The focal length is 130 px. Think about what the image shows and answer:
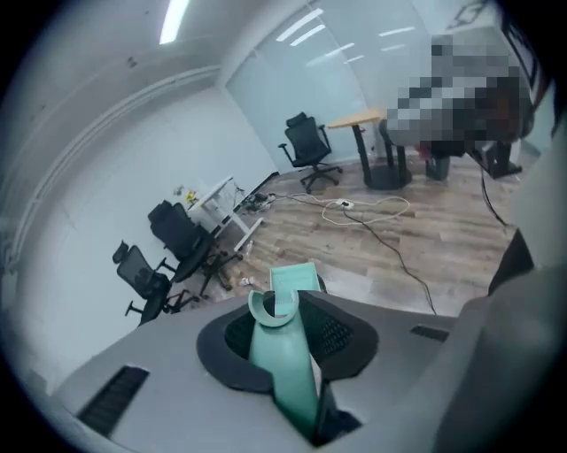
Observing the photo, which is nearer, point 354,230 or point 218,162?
point 354,230

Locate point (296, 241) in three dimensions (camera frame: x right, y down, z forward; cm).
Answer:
(11.7, 15.2, 130.6)

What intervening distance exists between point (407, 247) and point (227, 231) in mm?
2453

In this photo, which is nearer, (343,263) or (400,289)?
(400,289)

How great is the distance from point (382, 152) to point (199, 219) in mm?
3285

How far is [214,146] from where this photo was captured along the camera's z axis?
7.268 feet

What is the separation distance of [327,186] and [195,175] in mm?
2306

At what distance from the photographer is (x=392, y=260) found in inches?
29.44

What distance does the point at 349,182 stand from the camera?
1.604m

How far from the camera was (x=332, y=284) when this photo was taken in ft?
2.800

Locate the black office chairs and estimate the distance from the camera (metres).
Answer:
(176, 234), 1.352 metres

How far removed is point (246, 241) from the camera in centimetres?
173.8

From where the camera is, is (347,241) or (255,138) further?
(255,138)

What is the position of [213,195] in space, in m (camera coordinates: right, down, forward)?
(-0.745, -0.330, 1.284)

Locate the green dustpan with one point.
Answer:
(286, 372)

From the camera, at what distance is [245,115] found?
234.3 cm

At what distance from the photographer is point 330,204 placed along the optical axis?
1460 millimetres

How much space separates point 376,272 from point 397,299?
8.41 inches

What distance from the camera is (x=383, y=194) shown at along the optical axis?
1.188 m
